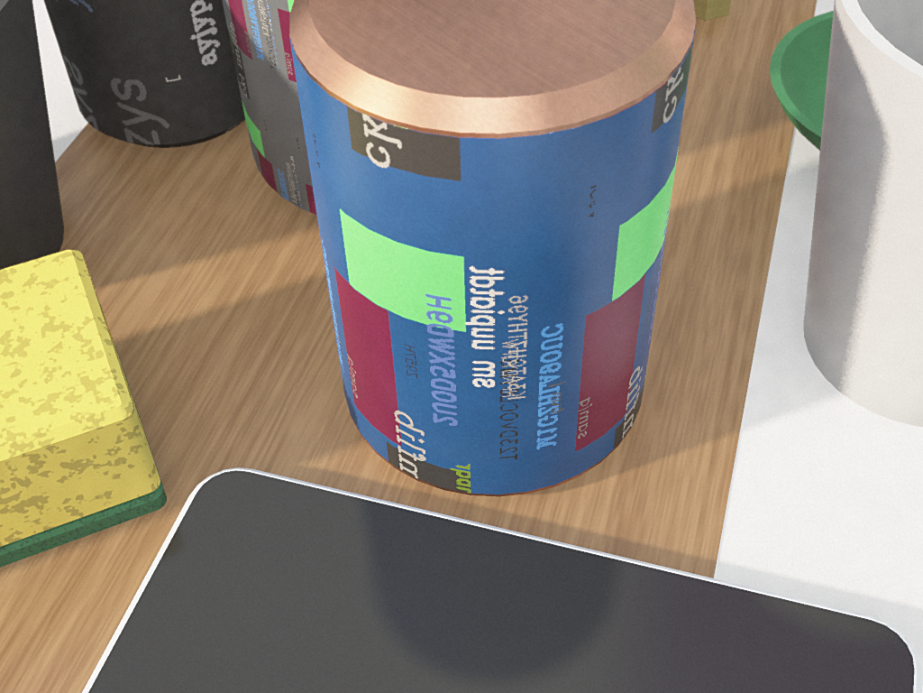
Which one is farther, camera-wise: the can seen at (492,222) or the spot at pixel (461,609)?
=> The spot at pixel (461,609).
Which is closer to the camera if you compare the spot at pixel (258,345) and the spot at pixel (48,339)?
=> The spot at pixel (48,339).
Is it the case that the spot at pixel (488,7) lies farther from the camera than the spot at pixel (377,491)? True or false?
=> False.
